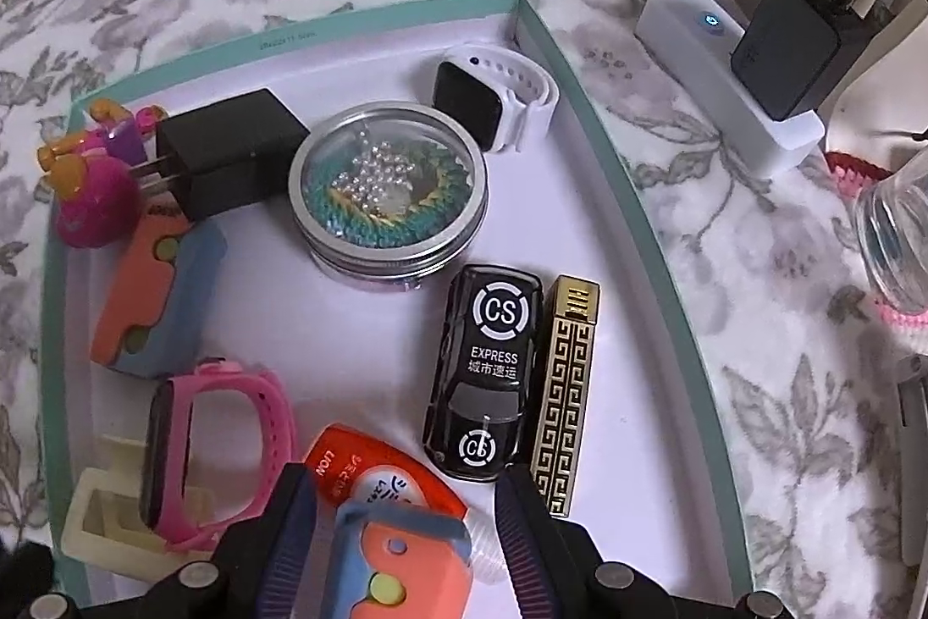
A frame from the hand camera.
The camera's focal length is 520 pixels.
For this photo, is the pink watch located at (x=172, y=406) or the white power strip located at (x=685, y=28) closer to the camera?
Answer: The pink watch.
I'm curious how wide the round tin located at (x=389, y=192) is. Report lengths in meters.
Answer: Roughly 0.067 m.
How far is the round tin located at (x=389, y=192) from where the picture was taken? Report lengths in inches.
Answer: Roughly 6.9 in.
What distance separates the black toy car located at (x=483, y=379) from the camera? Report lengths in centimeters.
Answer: Roughly 15.7 cm.
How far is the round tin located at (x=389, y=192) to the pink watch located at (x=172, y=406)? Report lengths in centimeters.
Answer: Roughly 10.0 cm.
